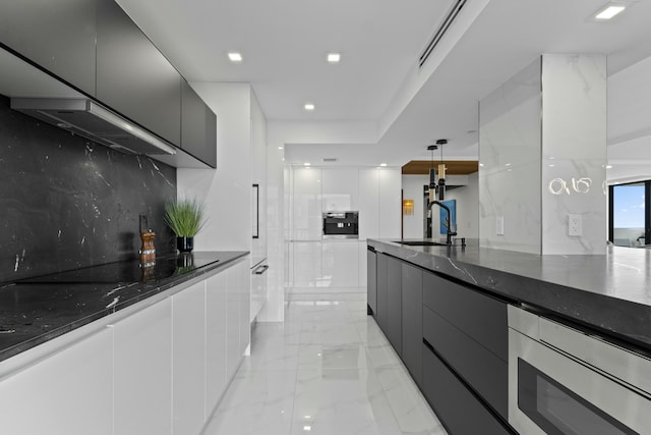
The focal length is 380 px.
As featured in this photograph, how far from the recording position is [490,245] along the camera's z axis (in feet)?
9.64

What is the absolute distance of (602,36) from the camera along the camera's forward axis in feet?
6.76

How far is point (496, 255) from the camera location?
2.24m

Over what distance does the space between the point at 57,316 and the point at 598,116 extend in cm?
287

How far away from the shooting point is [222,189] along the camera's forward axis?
3.32 meters

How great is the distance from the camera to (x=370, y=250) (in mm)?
4680

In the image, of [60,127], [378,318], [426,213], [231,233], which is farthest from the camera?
[426,213]

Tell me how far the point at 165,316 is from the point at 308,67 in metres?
2.35

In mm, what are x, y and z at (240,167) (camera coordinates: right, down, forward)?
(-749, -439, 3312)

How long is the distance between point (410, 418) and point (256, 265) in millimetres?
1954

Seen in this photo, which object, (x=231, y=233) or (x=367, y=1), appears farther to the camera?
(x=231, y=233)

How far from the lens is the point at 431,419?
2.20 meters

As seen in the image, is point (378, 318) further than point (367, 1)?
Yes

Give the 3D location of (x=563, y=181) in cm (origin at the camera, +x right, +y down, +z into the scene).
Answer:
(147, -22, 232)

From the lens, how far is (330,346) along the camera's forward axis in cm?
354

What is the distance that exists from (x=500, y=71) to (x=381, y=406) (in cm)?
231

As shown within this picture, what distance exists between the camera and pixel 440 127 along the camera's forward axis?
4.03 meters

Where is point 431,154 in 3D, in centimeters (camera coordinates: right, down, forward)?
(167, -99, 590)

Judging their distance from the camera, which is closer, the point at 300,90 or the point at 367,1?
the point at 367,1

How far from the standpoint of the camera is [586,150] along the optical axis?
2326mm

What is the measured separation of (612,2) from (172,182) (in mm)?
3118

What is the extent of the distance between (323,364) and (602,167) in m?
2.41

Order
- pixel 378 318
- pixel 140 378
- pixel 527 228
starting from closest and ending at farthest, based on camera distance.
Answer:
pixel 140 378
pixel 527 228
pixel 378 318
